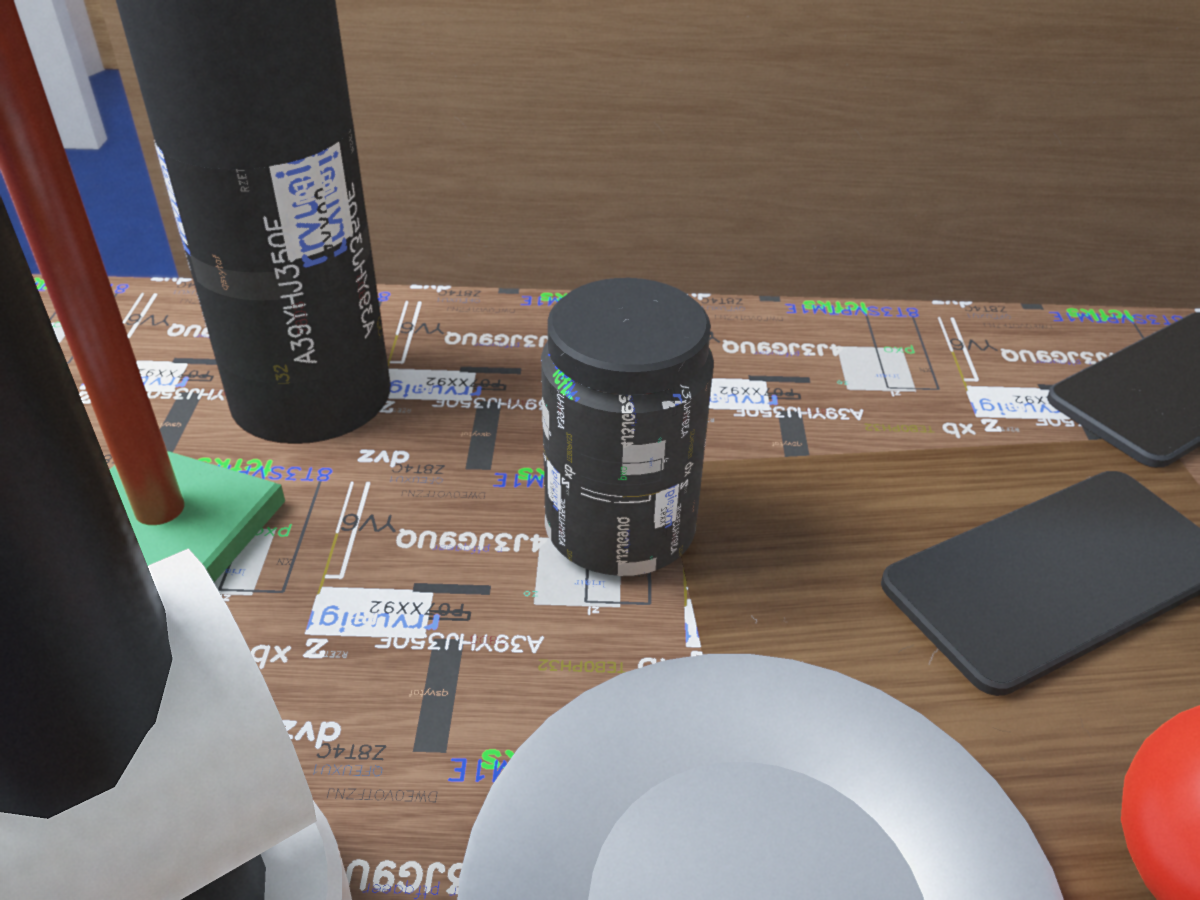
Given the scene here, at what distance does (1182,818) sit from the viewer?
0.331 m

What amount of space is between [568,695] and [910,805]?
5.47 inches

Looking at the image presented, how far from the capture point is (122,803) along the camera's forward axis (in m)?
0.242

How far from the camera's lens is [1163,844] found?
1.101ft

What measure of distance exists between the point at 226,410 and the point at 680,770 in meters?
0.322

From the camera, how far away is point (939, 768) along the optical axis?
39.4cm

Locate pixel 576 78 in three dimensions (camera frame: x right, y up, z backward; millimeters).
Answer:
(-19, 296, -831)

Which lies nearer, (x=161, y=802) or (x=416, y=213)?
(x=161, y=802)

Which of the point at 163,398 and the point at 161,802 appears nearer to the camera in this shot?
the point at 161,802

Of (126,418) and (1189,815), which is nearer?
(1189,815)

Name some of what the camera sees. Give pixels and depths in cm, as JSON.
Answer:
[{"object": "jar", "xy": [624, 423], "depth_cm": 41.4}]

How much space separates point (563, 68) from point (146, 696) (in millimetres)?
690

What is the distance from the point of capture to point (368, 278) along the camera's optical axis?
0.523 metres

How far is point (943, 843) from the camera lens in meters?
0.374

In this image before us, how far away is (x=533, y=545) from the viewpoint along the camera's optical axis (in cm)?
49.5

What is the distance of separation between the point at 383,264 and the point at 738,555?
0.570 meters

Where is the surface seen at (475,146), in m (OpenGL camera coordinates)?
(-0.104, 0.253, -0.871)

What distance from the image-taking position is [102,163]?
7.827ft
